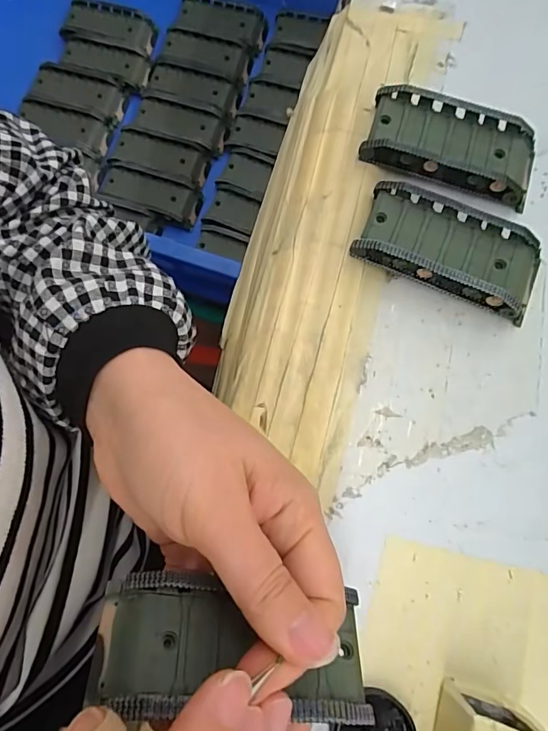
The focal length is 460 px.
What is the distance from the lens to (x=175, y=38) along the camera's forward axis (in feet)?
1.611

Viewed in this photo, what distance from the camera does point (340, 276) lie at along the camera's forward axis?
24.8cm

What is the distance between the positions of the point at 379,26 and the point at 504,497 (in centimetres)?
29.6

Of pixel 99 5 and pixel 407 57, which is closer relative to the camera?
pixel 407 57

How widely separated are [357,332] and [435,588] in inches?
5.04

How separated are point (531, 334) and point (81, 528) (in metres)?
0.295

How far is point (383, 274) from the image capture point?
0.839ft

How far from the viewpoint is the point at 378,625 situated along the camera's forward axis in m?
0.212

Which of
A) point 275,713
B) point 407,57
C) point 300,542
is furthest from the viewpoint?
point 407,57

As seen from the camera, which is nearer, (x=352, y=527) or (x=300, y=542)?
(x=300, y=542)

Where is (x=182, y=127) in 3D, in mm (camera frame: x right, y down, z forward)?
(-94, -244, 467)

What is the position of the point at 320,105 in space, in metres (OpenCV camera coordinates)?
(0.028, -0.160, 0.284)

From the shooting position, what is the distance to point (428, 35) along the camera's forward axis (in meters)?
0.298

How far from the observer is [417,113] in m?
0.265

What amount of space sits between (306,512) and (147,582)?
0.063m

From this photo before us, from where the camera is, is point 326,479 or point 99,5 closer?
point 326,479

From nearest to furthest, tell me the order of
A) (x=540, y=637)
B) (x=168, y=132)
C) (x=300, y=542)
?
(x=300, y=542) < (x=540, y=637) < (x=168, y=132)

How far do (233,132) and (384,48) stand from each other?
0.711ft

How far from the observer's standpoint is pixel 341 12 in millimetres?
304

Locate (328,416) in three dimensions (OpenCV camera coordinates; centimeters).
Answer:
(2.7, 2.6, 23.5)

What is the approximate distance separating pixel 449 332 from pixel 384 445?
0.072 meters

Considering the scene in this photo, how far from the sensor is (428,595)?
8.57 inches

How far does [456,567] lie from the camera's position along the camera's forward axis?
221mm
